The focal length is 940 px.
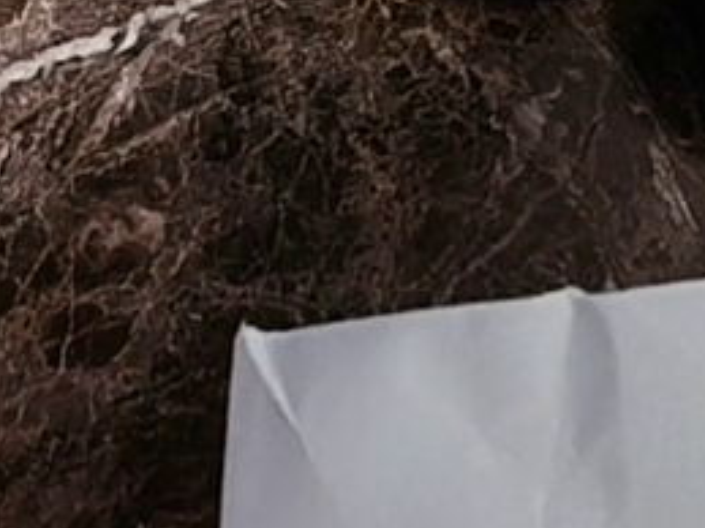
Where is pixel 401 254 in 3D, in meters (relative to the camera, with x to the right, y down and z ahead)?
(0.012, -0.002, 0.227)

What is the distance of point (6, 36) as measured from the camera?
8.25 inches

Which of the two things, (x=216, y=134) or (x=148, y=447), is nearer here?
(x=148, y=447)

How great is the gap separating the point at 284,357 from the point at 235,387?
0.041 ft

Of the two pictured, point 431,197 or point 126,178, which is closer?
point 126,178

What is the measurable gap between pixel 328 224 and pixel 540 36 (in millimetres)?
92

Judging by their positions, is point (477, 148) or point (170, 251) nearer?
point (170, 251)

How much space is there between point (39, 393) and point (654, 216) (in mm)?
173

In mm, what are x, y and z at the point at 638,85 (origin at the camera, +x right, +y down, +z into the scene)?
(86, -55, 271)

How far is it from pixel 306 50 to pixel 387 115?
1.06 inches

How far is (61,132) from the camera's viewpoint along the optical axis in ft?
0.682

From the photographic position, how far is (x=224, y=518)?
19.2cm

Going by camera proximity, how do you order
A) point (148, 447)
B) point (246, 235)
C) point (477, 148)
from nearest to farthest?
point (148, 447) → point (246, 235) → point (477, 148)

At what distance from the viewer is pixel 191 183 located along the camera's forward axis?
21.5cm

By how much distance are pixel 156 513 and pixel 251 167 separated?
0.083 meters

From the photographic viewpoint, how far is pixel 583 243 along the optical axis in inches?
9.72

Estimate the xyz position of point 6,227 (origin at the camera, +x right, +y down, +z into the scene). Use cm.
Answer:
(-7.7, -0.8, 19.7)

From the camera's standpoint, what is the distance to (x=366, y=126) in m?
0.235

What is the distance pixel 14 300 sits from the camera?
193mm

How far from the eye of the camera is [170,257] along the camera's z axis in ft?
0.682

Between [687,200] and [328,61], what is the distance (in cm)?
11.4

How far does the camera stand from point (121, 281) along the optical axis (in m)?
0.203

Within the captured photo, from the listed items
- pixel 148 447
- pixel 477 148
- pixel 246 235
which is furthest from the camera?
pixel 477 148
